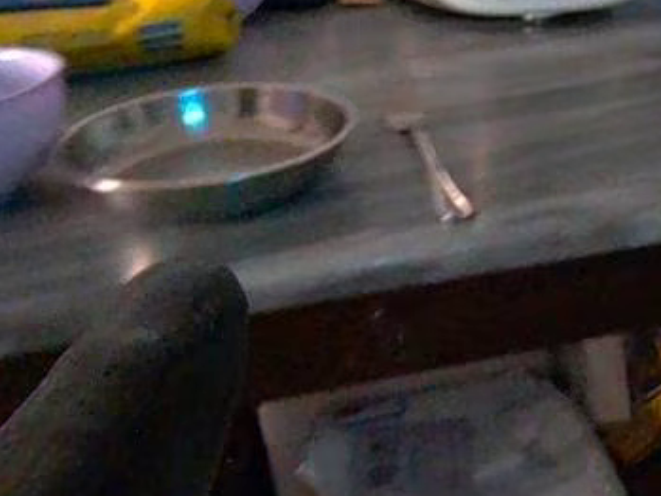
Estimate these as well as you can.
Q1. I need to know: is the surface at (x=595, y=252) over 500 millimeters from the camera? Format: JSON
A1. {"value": false}

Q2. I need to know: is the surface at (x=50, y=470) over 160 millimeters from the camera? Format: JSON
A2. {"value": false}

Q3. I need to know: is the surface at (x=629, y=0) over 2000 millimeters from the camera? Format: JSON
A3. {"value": false}

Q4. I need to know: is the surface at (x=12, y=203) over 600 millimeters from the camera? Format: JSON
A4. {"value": false}

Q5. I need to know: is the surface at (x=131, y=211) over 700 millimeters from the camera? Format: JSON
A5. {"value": false}

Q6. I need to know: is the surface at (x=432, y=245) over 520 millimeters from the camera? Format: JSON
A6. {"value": false}

